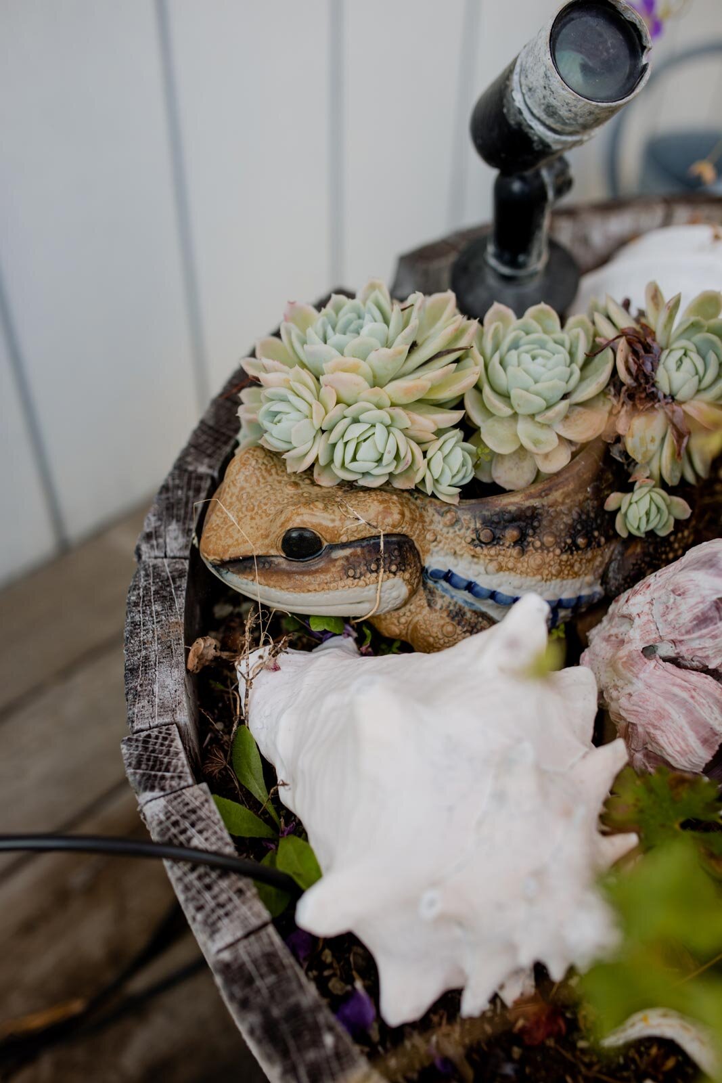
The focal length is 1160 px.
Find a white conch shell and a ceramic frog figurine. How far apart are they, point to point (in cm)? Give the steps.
White conch shell: pixel (446, 809), depth ≈ 40.4 cm
Ceramic frog figurine: pixel (425, 549), depth ≈ 50.9 cm
Gap in the image plane ≈ 9.0 cm
Depth gap = 50.9 - 40.4 = 10.5 cm
Distance = sqrt(gap in the image plane^2 + depth gap^2) = sqrt(9.0^2 + 10.5^2) = 13.8 cm
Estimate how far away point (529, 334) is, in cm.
50.2
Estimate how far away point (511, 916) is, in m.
0.397
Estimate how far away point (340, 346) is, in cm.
48.7
